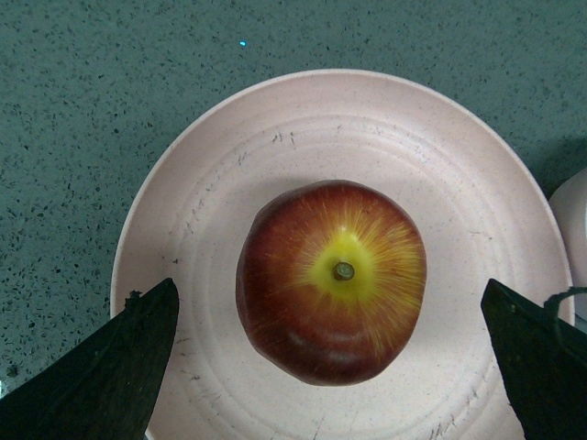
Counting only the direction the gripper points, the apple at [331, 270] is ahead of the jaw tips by 2 cm.
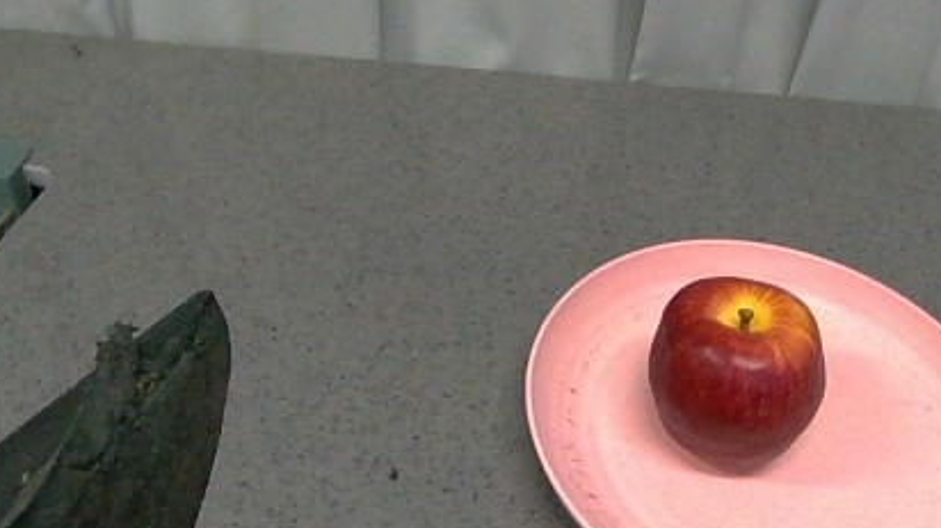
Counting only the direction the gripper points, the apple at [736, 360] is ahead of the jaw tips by 21 cm.
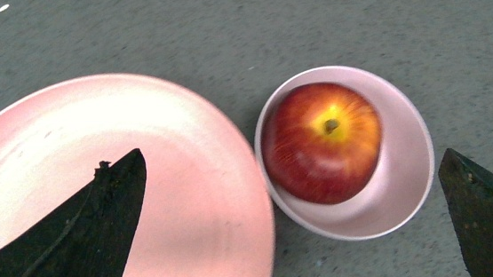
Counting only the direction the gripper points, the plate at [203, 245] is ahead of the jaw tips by 8 cm.
